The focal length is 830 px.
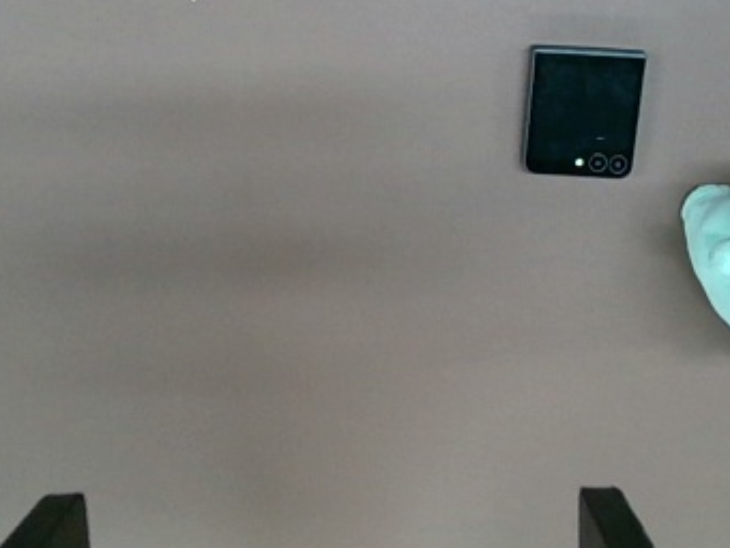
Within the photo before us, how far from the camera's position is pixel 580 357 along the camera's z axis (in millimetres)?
592

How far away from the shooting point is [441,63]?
1.741ft

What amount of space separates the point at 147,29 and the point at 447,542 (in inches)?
17.10

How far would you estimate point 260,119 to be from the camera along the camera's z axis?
1.810 feet

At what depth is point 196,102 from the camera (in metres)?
0.551

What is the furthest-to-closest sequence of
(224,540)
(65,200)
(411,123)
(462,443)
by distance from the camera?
1. (224,540)
2. (462,443)
3. (65,200)
4. (411,123)

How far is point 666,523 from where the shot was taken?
63.1cm

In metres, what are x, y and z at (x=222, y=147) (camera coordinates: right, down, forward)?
(-0.096, -0.086, 0.560)

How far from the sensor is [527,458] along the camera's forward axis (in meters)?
0.622

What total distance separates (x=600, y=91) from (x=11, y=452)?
507mm

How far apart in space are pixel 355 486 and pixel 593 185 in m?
0.285

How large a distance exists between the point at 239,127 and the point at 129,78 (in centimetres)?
7.9

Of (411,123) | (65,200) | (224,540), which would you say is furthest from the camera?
(224,540)

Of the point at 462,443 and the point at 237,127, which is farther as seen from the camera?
the point at 462,443

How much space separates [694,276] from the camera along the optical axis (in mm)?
565

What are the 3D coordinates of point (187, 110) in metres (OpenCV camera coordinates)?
(-0.119, -0.110, 0.553)

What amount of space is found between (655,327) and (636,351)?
2.2 centimetres

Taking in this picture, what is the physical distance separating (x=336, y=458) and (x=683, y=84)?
0.362 m

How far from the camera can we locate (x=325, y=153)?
1.825 feet

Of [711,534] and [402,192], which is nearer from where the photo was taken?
[402,192]

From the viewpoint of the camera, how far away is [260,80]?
0.543 metres

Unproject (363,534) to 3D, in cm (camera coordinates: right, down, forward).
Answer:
(0.0, 19.7, 65.4)

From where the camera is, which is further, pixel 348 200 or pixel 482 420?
pixel 482 420
